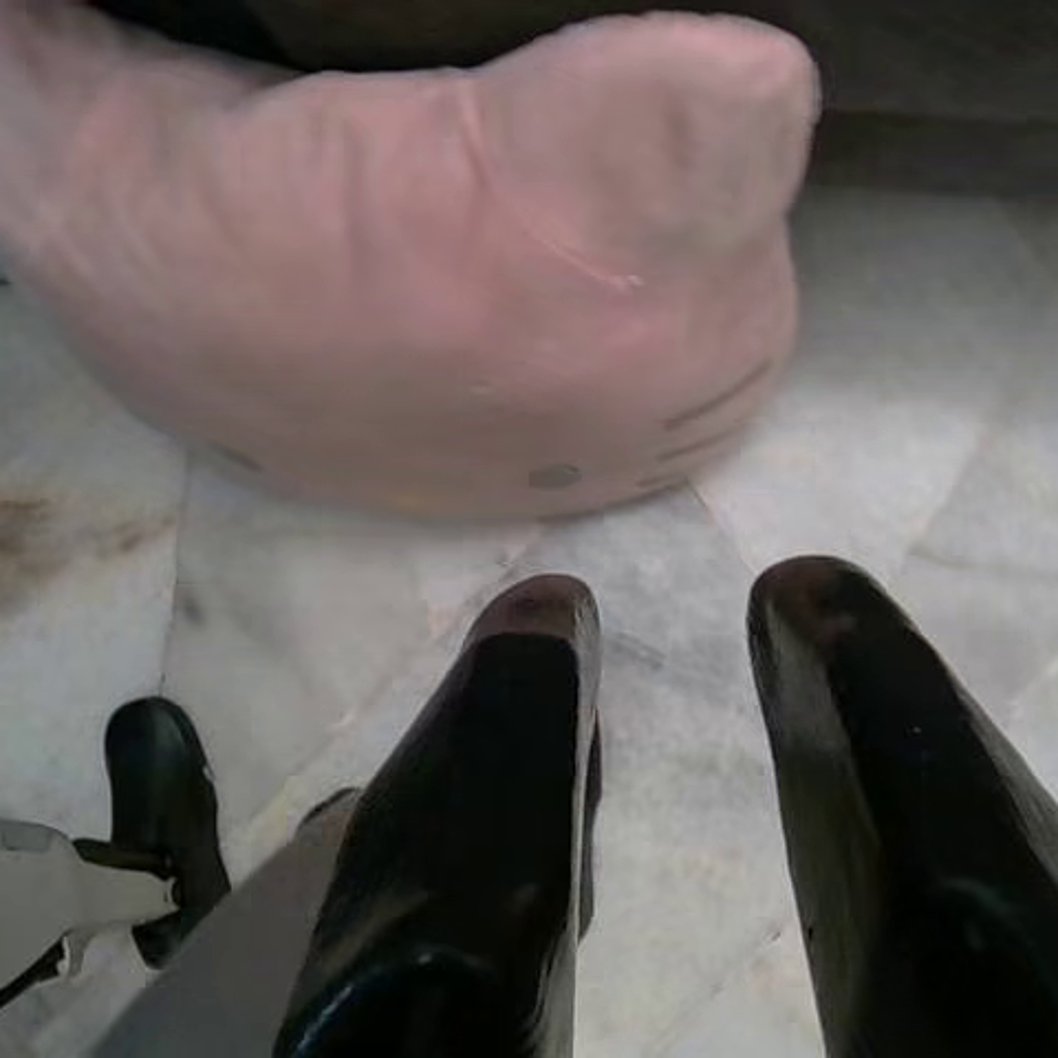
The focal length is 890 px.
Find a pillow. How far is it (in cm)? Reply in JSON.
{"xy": [428, 245], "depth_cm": 36.7}
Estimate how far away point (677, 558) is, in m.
0.62
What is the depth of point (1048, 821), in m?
0.06
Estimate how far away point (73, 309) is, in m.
0.43
